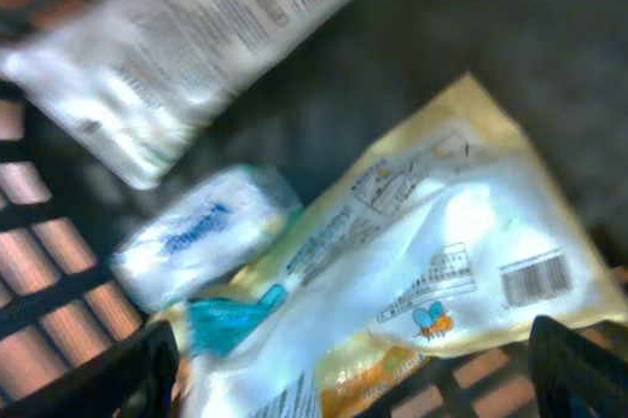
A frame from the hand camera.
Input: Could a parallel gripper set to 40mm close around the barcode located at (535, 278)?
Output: Yes
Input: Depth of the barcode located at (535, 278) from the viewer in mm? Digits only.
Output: 161
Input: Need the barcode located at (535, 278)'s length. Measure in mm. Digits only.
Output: 28
